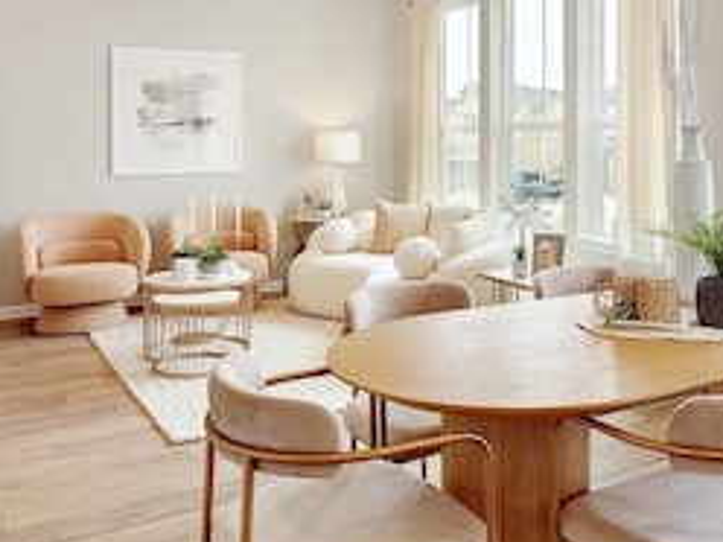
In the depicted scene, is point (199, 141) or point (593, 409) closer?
point (593, 409)

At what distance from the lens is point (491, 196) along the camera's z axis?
255 inches

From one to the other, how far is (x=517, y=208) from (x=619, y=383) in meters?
4.58

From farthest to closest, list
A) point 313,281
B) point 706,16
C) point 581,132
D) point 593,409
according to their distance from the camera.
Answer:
point 313,281 → point 581,132 → point 706,16 → point 593,409

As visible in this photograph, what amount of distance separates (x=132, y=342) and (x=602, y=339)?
4.06m

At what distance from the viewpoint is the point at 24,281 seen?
20.0ft

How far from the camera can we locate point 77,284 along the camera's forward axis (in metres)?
5.88

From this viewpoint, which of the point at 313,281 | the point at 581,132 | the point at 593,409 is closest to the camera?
the point at 593,409

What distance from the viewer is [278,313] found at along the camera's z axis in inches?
258

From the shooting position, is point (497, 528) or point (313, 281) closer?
point (497, 528)

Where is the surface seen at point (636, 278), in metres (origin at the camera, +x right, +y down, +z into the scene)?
(0.73, 0.02, 2.21)

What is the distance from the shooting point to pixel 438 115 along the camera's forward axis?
697 centimetres

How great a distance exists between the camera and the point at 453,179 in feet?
23.2

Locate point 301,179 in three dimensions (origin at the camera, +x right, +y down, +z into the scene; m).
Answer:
(-0.45, -0.79, 7.43)

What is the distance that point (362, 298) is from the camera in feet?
8.45

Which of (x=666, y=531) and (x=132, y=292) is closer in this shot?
(x=666, y=531)

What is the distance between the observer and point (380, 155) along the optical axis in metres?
7.71

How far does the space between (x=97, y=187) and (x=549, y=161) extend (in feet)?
10.9

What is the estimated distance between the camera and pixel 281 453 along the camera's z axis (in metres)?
1.63

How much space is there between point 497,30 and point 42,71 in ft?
10.7

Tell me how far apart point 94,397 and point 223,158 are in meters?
2.98

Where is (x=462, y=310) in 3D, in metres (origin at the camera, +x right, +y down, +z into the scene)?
(0.31, 0.11, 2.58)

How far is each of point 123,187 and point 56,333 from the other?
53.5 inches
